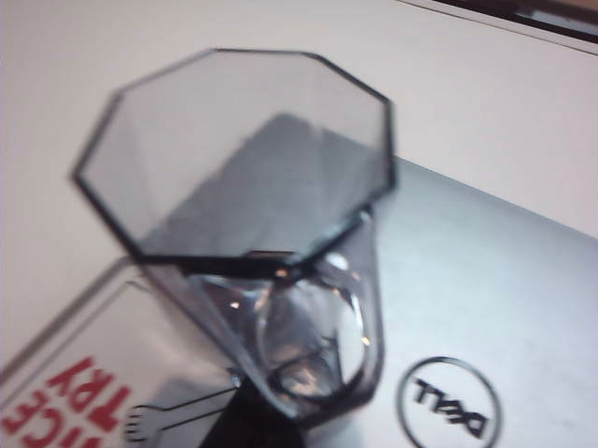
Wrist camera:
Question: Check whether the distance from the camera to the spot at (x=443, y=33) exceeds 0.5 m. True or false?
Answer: false

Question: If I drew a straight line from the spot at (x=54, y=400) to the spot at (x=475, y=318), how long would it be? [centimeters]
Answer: 17.8

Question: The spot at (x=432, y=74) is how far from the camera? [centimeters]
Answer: 32.8

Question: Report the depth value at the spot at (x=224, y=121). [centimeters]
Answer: 29.9

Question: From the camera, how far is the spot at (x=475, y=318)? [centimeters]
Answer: 18.8

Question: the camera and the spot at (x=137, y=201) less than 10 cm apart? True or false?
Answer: false

